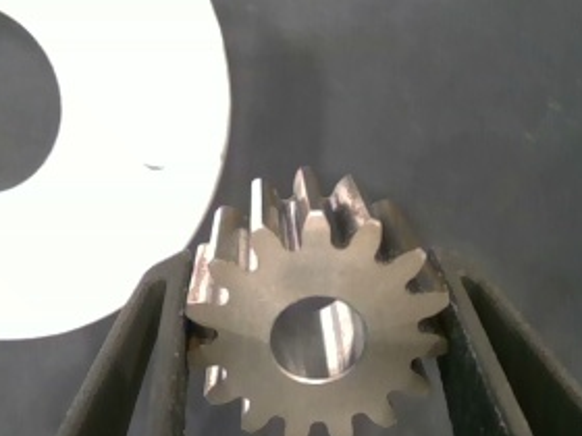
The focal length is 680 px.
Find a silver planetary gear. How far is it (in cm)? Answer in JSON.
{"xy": [289, 337], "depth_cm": 11.3}
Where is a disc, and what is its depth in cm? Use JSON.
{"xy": [55, 241], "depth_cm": 19.5}
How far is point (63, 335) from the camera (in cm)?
21.0
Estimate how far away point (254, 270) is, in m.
0.099
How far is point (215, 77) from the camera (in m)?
0.182
